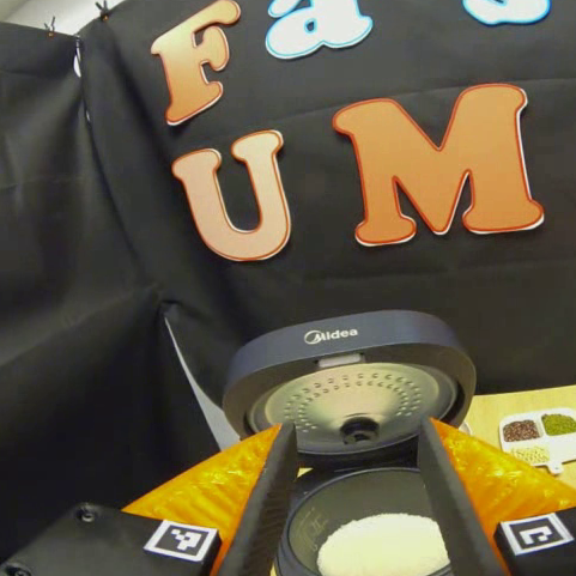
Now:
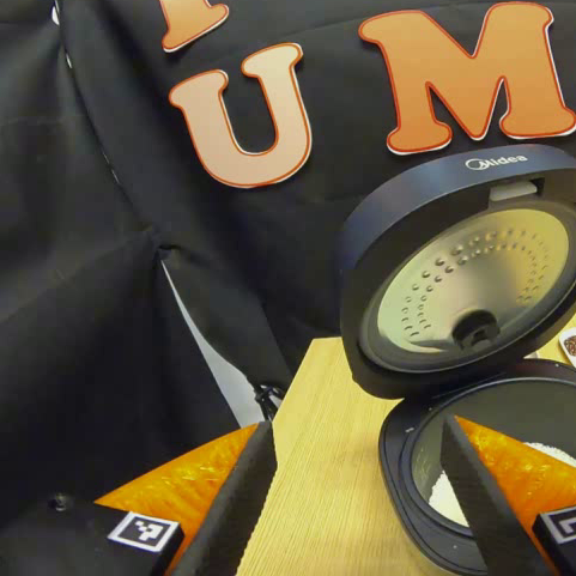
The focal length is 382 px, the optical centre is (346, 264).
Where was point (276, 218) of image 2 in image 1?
[262, 289]
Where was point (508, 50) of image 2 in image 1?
[475, 143]
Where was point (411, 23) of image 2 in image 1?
[381, 113]
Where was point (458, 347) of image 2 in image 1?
[342, 442]
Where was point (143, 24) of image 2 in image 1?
[151, 90]
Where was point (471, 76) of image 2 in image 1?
[436, 170]
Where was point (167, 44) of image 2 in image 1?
[170, 117]
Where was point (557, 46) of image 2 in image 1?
[529, 132]
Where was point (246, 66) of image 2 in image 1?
[235, 149]
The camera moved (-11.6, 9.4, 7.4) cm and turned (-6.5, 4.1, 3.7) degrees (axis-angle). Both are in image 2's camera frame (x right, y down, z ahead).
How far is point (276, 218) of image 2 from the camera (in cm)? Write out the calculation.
Same point in image 1: (262, 289)
Lens distortion: too large to triangulate
Depth ≈ 82.4 cm
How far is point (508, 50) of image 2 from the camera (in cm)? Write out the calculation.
Same point in image 1: (475, 143)
Lens distortion: too large to triangulate
Depth ≈ 52.7 cm
